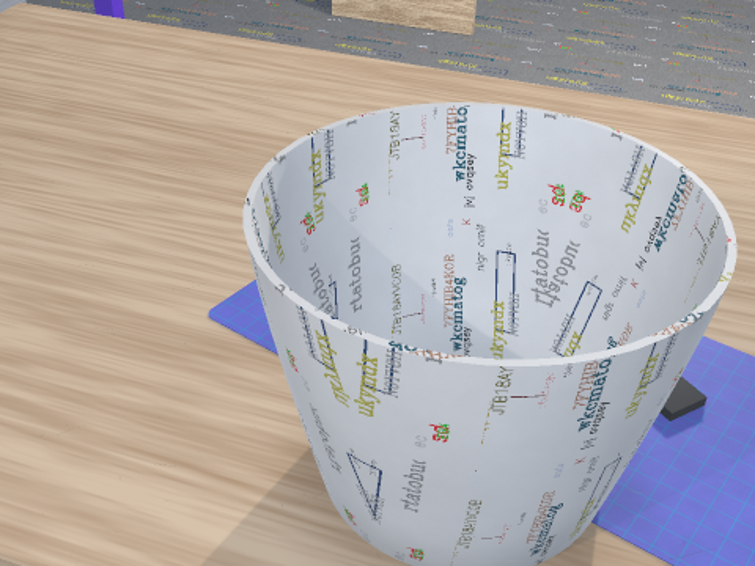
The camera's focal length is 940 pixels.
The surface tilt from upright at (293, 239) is 10 deg.
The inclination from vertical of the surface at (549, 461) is 11 deg.
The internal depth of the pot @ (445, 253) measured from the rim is 18.2 cm.
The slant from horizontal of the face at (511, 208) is 79 deg.
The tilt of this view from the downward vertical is 54 deg.
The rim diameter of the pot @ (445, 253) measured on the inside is 23.9 cm.
